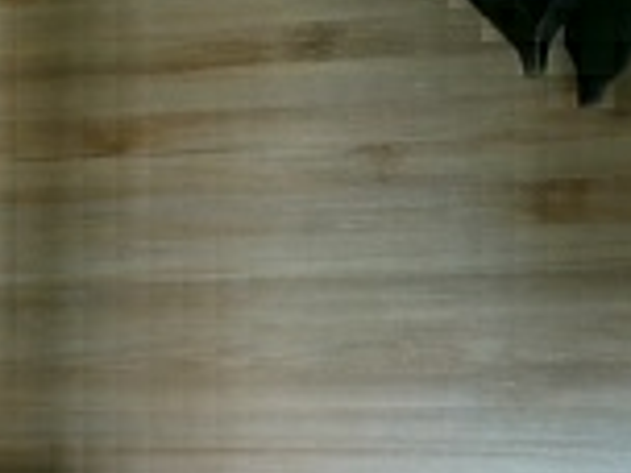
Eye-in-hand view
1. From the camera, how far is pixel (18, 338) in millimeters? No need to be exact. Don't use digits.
two hundred twenty-three millimetres
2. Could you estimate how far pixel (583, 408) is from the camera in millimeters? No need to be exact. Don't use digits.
two hundred one millimetres
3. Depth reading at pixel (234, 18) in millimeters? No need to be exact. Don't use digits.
two hundred twenty-four millimetres
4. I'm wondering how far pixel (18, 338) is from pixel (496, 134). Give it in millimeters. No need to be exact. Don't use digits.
eighty-nine millimetres
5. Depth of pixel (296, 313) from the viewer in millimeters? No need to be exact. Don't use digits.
two hundred thirteen millimetres
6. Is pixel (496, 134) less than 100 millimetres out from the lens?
no
